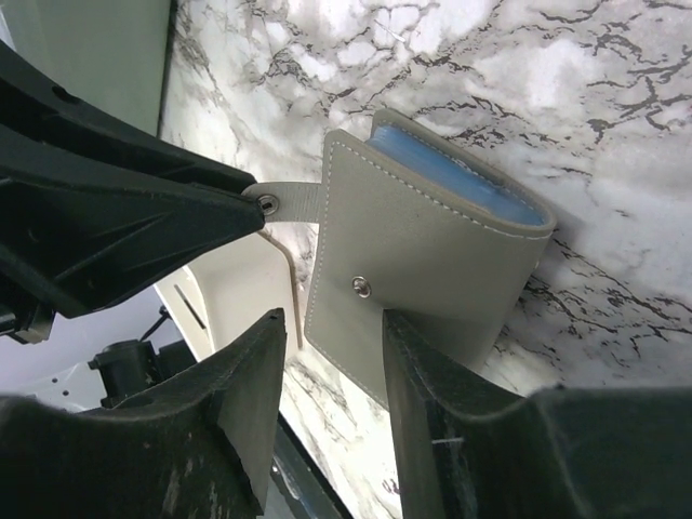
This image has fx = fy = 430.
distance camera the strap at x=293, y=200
approx. 17.7 cm
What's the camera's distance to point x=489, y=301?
approx. 12.1 cm
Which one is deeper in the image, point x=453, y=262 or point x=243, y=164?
point x=243, y=164
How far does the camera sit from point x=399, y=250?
approx. 13.1 cm
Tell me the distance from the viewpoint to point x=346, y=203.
approx. 13.9 cm
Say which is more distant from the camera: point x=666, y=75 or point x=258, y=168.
point x=258, y=168
